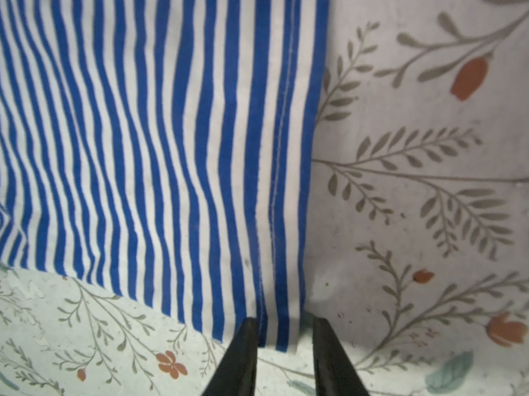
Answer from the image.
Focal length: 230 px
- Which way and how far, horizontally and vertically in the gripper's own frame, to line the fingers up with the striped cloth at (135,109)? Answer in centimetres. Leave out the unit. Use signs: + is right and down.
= -6.3, -7.6
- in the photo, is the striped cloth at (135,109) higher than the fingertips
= yes
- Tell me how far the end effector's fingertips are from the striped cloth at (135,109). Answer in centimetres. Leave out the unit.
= 10.6
